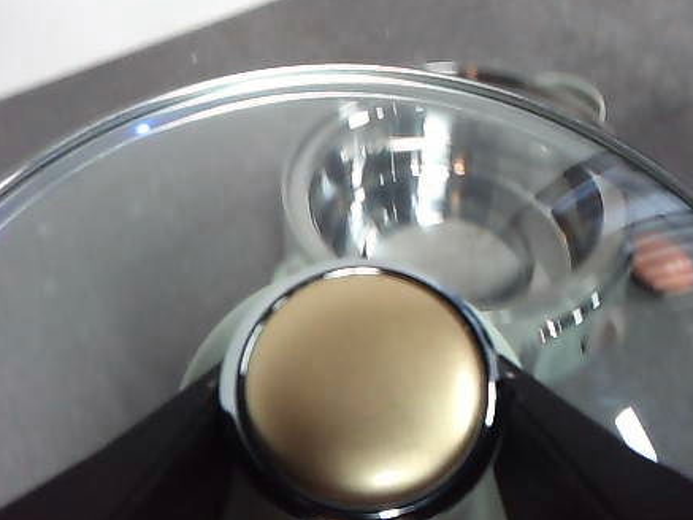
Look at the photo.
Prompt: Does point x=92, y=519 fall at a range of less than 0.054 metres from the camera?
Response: nope

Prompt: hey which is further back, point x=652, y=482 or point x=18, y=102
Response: point x=18, y=102

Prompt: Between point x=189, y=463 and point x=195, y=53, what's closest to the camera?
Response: point x=189, y=463

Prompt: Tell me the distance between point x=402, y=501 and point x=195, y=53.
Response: approximately 0.776 metres

